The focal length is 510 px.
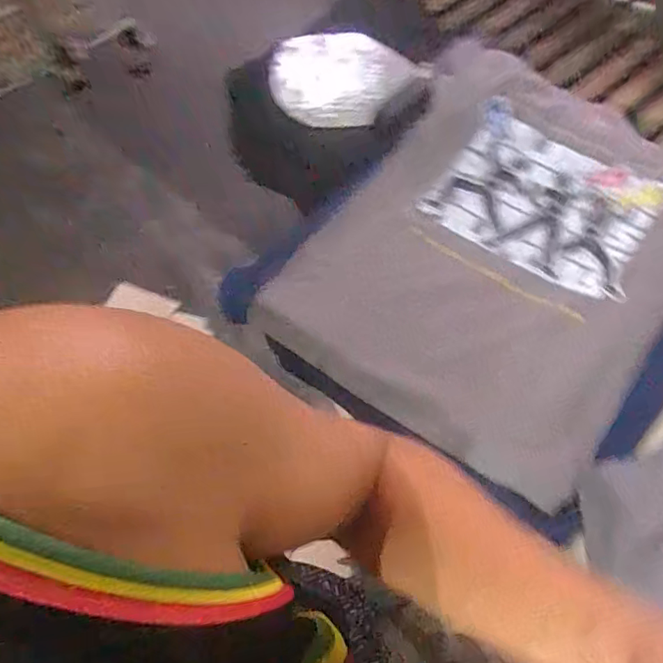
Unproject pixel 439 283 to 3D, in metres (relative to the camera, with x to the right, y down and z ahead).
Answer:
(0.166, -0.072, 0.766)

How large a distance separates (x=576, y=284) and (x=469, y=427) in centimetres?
28.6

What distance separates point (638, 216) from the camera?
2.439 feet

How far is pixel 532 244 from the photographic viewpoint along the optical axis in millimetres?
774

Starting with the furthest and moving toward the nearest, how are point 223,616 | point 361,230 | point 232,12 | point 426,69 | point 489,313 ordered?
point 426,69 → point 232,12 → point 361,230 → point 489,313 → point 223,616

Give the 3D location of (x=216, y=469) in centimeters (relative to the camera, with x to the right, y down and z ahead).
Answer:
(-4.3, 5.4, 20.3)

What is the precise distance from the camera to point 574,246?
0.747 m

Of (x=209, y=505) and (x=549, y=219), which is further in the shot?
(x=549, y=219)

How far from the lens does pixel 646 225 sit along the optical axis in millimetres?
735

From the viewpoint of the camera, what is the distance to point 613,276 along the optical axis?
27.60 inches

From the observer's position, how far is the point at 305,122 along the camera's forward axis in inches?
56.87

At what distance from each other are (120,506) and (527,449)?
1.703 ft

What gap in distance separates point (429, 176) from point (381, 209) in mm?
99

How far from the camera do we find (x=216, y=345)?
0.239 meters

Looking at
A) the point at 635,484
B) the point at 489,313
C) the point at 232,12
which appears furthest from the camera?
the point at 232,12

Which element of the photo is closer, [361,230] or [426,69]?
[361,230]

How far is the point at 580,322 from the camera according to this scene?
0.680 meters

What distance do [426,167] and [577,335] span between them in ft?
1.242

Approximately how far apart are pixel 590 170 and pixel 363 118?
2.219ft

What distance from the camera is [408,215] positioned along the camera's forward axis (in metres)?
0.830

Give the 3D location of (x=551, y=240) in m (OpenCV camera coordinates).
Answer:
(0.344, -0.143, 0.767)

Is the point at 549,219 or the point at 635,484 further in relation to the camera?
the point at 549,219
